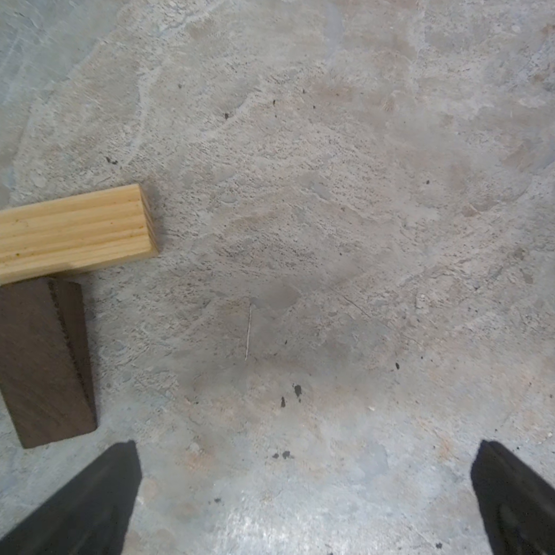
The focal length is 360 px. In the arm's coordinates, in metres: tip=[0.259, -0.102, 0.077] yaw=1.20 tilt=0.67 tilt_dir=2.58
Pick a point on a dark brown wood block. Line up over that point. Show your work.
Dark brown wood block: at (33, 363)
Going straight down, the gripper lands at: (279, 404)
Offset right in the picture ≈ -0.098 m
Offset up in the picture ≈ 0.021 m
Picture right, in the arm's axes = (cos(yaw), sin(yaw)) = (cos(1.20), sin(1.20)) = (0.362, 0.932)
Picture up, in the arm's axes = (-sin(yaw), cos(yaw)) = (-0.932, 0.362)
Move = offset right × picture right + offset up × picture up = -0.098 × (0.362, 0.932) + 0.021 × (-0.932, 0.362) = (-0.055, -0.084) m
Target = tip + move = (0.259, -0.102) + (-0.055, -0.084) = (0.204, -0.186) m
Distance to move = √((-0.055)² + (-0.084)²) = 0.100 m
Lined up already (within 0.02 m)? 0.100 ≥ 0.02, so no
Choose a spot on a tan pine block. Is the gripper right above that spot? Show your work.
Tan pine block: at (71, 233)
Going straight down, the gripper lands at: (279, 404)
Offset right in the picture ≈ -0.090 m
Offset up in the picture ≈ 0.070 m
Picture right, in the arm's axes = (cos(yaw), sin(yaw)) = (cos(1.20), sin(1.20)) = (0.362, 0.932)
Picture up, in the arm's axes = (-sin(yaw), cos(yaw)) = (-0.932, 0.362)
Move = offset right × picture right + offset up × picture up = -0.090 × (0.362, 0.932) + 0.070 × (-0.932, 0.362) = (-0.098, -0.059) m
Target = tip + move = (0.259, -0.102) + (-0.098, -0.059) = (0.161, -0.161) m
Distance to move = √((-0.098)² + (-0.059)²) = 0.114 m
Lined up (within 0.02 m)? 0.114 ≥ 0.02, so no
